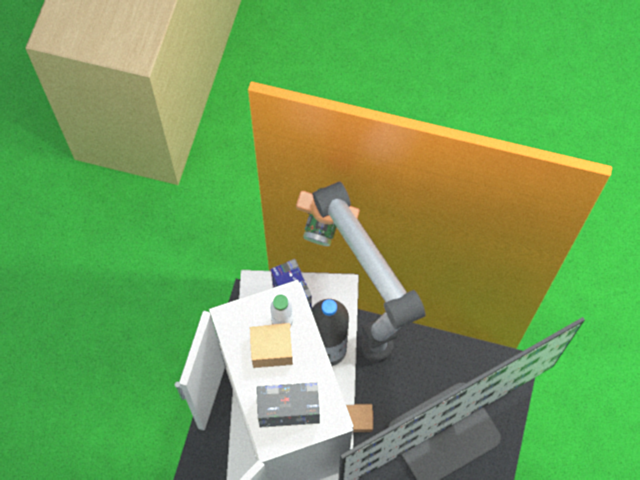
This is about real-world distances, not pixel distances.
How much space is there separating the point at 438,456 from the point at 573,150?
4.874 ft

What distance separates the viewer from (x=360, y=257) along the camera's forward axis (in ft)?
7.81

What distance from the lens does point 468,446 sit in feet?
8.86

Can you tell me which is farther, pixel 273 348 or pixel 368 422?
pixel 368 422

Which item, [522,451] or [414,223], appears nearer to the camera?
[414,223]

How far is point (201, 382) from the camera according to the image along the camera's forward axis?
2513mm

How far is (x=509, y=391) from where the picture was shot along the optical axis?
2.66 metres

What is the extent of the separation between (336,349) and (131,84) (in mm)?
1020

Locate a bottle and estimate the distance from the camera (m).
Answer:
(281, 310), 2.285 m

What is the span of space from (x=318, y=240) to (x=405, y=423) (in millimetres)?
567

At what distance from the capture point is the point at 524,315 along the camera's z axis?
328.4 centimetres

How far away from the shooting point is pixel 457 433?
2.71 meters

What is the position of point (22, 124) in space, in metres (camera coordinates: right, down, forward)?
(-0.962, -0.374, 3.869)

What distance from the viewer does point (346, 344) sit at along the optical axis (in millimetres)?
2701

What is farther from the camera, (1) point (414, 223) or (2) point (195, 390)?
(1) point (414, 223)

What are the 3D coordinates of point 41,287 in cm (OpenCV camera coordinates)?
(-85.3, 14.6, 366.3)

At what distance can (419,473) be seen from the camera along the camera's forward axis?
267.7cm

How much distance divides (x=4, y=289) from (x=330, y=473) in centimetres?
145.8
